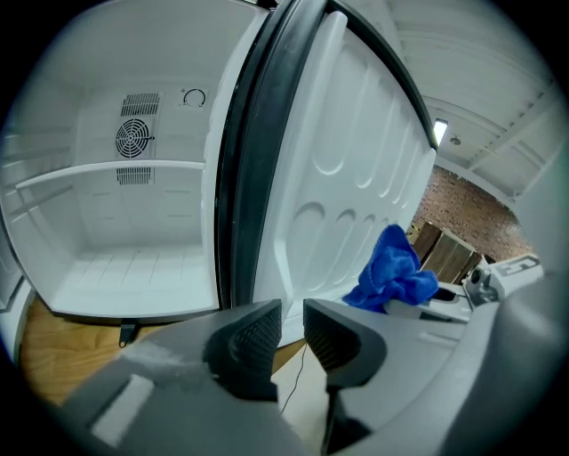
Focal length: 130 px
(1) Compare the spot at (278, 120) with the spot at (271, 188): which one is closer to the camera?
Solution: The spot at (278, 120)
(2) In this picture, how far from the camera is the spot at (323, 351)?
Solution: 73mm
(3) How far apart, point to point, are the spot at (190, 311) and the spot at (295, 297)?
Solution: 179mm
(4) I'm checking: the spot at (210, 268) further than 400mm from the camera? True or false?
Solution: False
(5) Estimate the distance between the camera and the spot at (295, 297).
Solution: 210mm
